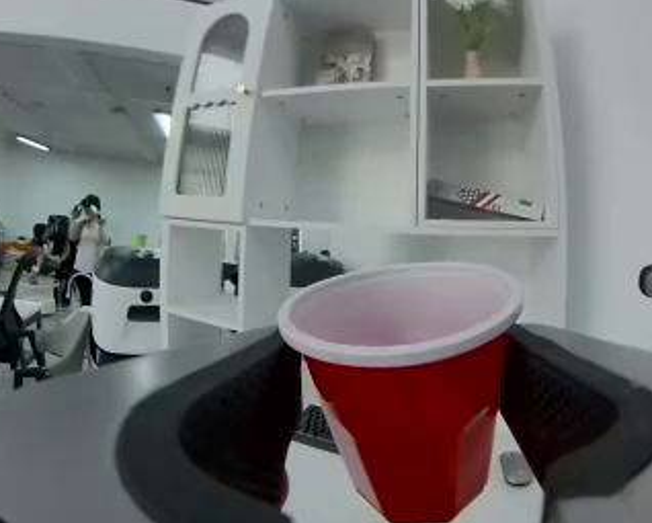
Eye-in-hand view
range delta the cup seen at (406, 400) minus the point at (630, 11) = -25.9 centimeters
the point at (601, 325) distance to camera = 55.6 centimeters
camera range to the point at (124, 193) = 396.1 centimeters
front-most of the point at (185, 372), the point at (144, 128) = the point at (185, 372)
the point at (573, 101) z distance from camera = 56.6 centimeters
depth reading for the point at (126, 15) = 168.3 centimeters
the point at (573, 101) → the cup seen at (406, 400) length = 89.2 centimeters
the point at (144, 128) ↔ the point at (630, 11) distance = 447.9 centimeters
